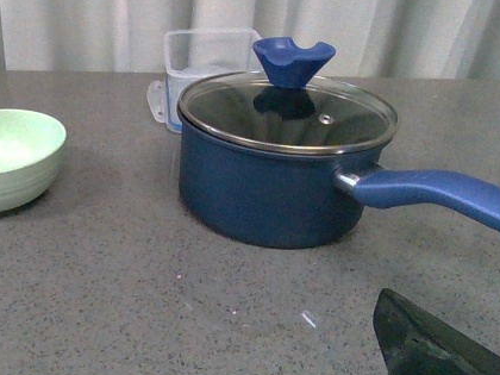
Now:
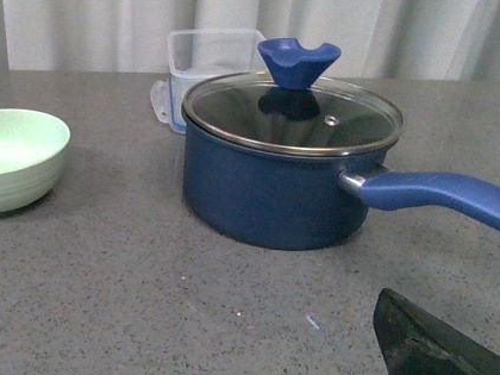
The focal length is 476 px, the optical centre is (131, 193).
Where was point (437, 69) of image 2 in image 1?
[433, 68]
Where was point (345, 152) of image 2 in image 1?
[340, 151]
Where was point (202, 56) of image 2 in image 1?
[199, 56]
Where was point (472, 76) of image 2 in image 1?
[468, 75]
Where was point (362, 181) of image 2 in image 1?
[357, 179]
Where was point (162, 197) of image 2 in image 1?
[158, 196]
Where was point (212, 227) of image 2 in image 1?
[208, 227]
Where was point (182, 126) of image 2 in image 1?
[178, 126]
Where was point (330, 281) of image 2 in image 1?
[325, 279]
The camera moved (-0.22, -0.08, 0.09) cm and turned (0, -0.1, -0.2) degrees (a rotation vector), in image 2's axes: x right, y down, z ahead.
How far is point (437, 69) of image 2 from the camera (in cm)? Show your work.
Same point in image 1: (433, 68)
Lens distortion: small
Corrected for the turn = (433, 68) rotated by (0, 0.1, 0.2) degrees = (435, 69)
Parallax in x = 435 - 437 = -2 px, too small to triangulate
Estimated depth ≈ 74.9 cm
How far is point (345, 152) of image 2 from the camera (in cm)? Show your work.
Same point in image 1: (340, 151)
Lens distortion: small
Corrected for the turn = (340, 151) rotated by (0, 0.1, 0.2) degrees = (341, 152)
Parallax in x = 341 - 345 = -4 px, too small to triangulate
Estimated depth ≈ 31.4 cm
